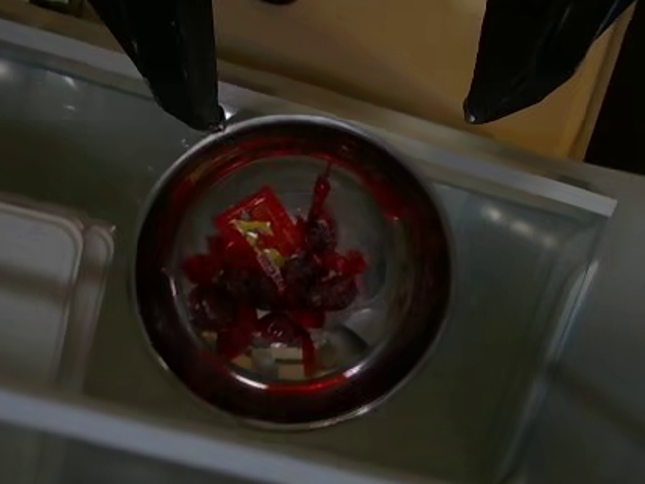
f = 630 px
does the camera sit more than 1000 mm from the surface at (303, 8)
no
How far is the surface at (556, 7) from where the picture was taken? Roughly is fine.
82 mm, roughly.
how far away is the surface at (112, 0) from the camera in this shot
Roughly is fine.
It's roughly 78 mm from the lens.
Check: the surface at (201, 80) nearer than 40 mm to camera?
no
How far from the surface at (201, 16) is the surface at (112, 0)? Roughly is fine.
16 mm
What's the range from the camera to the surface at (494, 49)? Roughly is fine.
Close to 97 mm.
Compute the norm of the vector from the surface at (201, 80) to the surface at (494, 49). Roughly is fine.
About 46 mm, straight-line.
Tell me the distance from the viewpoint to the surface at (502, 39). Roughly is fine.
The surface at (502, 39) sits about 94 mm away.
